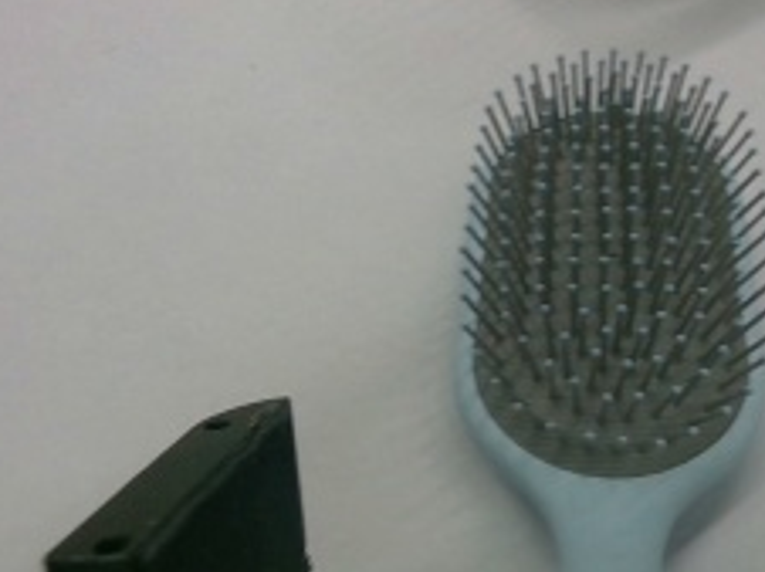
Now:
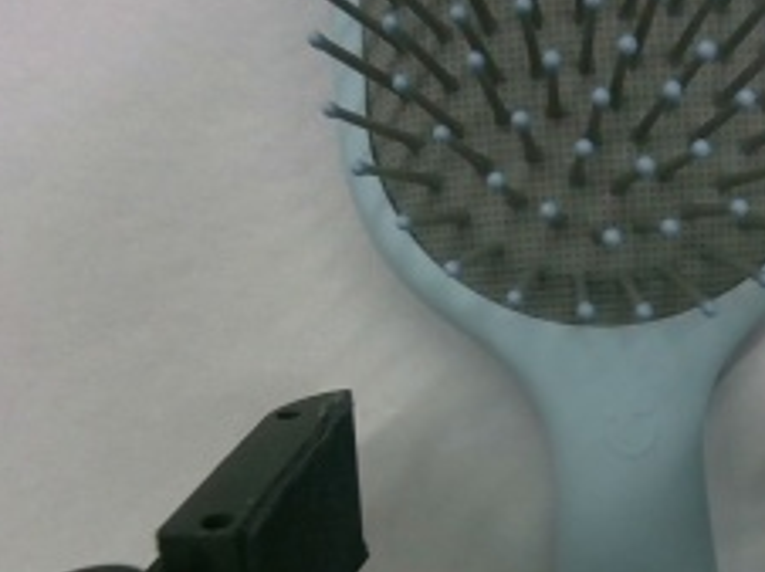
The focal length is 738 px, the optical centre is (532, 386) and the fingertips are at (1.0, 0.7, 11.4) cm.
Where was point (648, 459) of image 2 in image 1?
[627, 562]
